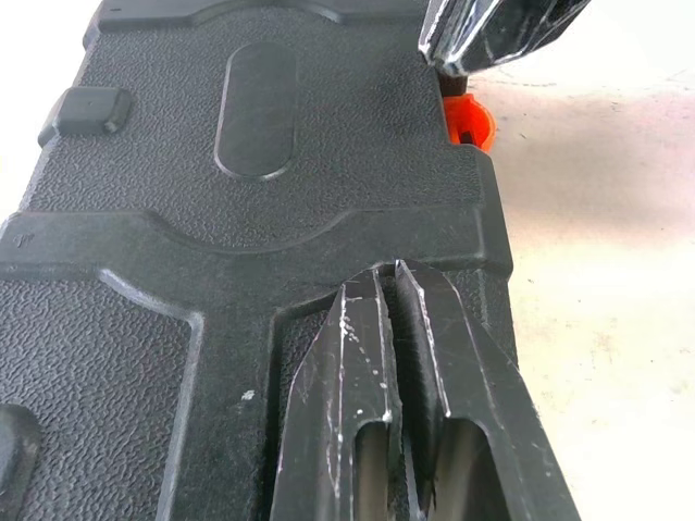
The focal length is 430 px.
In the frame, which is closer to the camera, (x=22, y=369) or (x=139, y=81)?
(x=22, y=369)

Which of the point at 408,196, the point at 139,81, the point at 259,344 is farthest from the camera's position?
the point at 139,81

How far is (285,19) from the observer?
0.484 ft

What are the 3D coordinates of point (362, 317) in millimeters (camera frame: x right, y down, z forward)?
(3, 11, 82)

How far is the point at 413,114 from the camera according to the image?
0.137m

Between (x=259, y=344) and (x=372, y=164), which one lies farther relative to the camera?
(x=372, y=164)

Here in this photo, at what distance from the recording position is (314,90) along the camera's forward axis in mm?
142

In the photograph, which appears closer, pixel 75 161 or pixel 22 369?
pixel 22 369

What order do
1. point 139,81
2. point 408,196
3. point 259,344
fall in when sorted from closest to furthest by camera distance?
1. point 259,344
2. point 408,196
3. point 139,81

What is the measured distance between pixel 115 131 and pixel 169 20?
0.046 metres

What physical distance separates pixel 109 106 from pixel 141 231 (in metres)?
0.059

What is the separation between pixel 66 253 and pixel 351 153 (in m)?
0.081

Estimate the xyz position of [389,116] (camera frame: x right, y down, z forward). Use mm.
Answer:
(13, -45, 136)

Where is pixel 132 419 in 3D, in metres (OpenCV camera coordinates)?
(-0.045, 0.034, 0.091)

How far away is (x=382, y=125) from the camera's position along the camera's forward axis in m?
0.134

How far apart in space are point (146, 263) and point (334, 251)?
0.143 feet

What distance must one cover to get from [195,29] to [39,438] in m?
0.146

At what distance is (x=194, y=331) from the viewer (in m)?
0.094

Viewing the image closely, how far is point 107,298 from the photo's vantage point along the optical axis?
0.099 metres

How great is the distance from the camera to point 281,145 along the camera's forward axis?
13.1 centimetres

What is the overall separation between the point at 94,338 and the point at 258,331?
0.135ft

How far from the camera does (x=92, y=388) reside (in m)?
0.097

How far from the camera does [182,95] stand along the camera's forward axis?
0.476 feet
